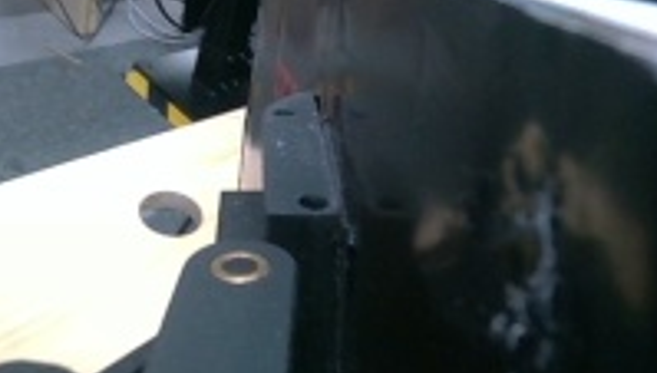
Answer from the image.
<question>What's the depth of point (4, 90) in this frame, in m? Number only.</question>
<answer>1.545</answer>
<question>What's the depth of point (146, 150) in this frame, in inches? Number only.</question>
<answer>23.4</answer>
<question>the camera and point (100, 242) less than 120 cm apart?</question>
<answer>Yes.</answer>
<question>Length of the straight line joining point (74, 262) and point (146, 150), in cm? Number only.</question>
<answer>13.9</answer>
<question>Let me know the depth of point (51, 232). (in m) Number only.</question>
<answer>0.496</answer>
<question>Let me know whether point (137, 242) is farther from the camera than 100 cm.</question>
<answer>No.</answer>
